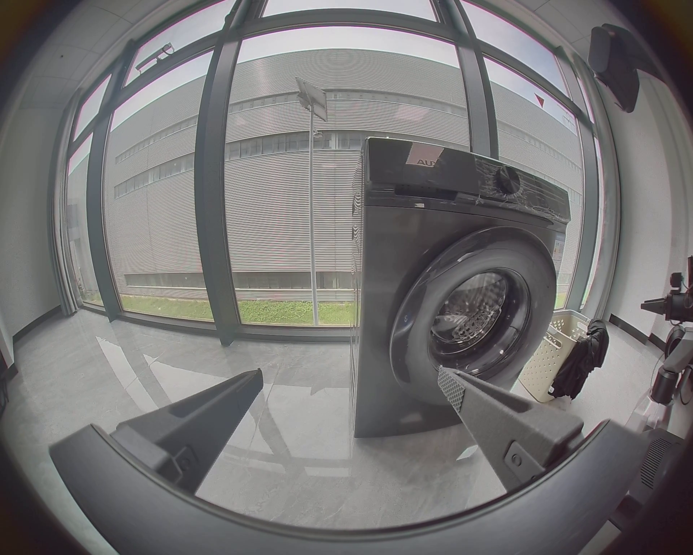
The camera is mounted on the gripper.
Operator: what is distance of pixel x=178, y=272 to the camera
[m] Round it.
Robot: Approximately 1.00 m.
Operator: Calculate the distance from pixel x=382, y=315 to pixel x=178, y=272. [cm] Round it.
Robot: Roughly 136 cm.
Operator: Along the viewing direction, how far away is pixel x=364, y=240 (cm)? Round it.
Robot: Estimated at 32 cm.
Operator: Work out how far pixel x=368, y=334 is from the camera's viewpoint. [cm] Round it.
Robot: It's roughly 38 cm from the lens.
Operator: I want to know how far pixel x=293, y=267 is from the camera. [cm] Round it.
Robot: About 103 cm from the camera.
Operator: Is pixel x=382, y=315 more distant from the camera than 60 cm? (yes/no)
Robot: No.
